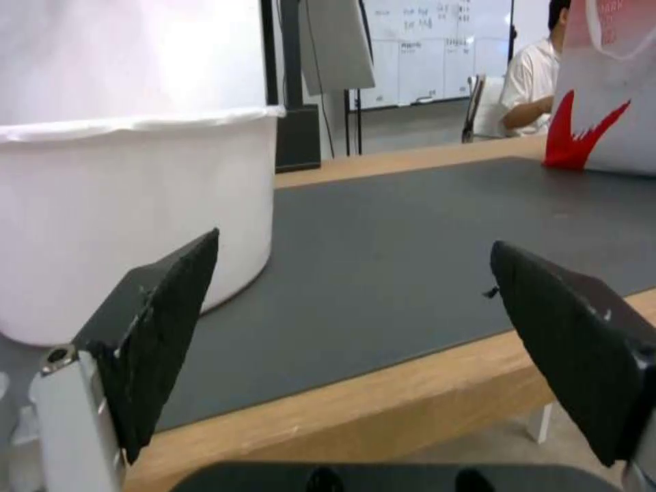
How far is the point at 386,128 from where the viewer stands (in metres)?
2.972

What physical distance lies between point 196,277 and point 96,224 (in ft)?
0.367

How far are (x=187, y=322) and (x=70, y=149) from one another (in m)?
0.116

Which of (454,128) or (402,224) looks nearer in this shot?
(402,224)

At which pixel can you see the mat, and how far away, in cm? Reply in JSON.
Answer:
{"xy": [409, 231], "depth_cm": 34.5}

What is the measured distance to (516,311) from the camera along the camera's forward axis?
0.107 metres

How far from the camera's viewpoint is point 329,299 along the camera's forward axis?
0.238m

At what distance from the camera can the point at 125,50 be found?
66.0 centimetres

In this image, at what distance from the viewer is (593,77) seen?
45.6 cm

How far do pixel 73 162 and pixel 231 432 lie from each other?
0.129 meters

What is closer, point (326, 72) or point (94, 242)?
point (94, 242)

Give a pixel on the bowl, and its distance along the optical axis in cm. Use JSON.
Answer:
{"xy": [130, 203], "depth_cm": 18.3}

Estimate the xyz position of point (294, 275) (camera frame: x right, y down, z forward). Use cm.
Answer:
(-2.6, 1.7, 27.6)

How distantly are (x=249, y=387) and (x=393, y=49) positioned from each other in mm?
2878

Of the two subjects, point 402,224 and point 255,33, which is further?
point 255,33

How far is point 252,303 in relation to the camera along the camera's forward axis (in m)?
0.240

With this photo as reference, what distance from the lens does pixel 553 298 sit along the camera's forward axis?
91 mm

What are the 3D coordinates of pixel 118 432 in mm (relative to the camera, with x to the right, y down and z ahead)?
(-48, 32, 76)

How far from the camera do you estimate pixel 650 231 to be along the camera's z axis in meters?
0.315
